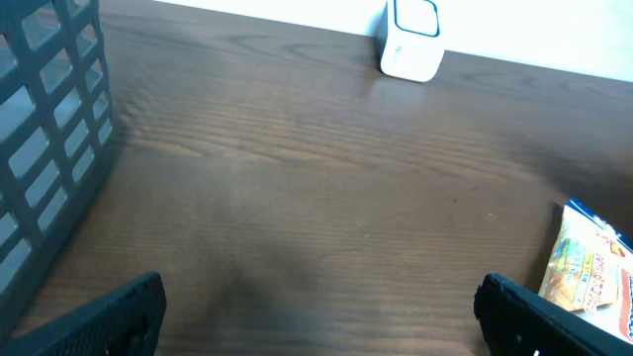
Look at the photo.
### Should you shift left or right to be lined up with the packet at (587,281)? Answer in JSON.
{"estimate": "right"}

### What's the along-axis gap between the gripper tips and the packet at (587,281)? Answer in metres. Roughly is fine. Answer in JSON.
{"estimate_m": 0.12}

